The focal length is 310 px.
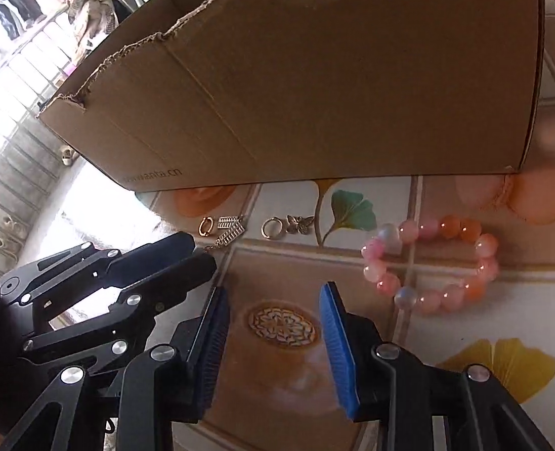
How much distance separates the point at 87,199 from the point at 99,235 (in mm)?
82

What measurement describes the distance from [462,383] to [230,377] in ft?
0.348

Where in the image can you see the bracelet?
(433, 266)

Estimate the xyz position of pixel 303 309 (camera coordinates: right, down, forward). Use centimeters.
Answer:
(1.2, 3.8, 13.9)

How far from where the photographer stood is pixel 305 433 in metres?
0.108

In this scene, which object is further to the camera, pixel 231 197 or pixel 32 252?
pixel 32 252

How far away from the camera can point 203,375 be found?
7.7 centimetres

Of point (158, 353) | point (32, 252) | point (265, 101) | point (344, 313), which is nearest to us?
point (158, 353)

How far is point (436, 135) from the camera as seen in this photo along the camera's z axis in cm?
11.6

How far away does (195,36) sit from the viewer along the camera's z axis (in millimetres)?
99

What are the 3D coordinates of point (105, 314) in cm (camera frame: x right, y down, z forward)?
(-7.6, 4.0, 11.9)

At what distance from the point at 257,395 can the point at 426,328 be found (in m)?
0.079

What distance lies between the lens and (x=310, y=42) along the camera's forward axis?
93 millimetres

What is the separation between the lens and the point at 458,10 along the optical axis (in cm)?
6.5

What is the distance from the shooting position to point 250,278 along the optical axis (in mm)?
161

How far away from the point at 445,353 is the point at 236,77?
138mm

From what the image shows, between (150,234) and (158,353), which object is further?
(150,234)

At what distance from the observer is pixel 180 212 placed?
8.50 inches
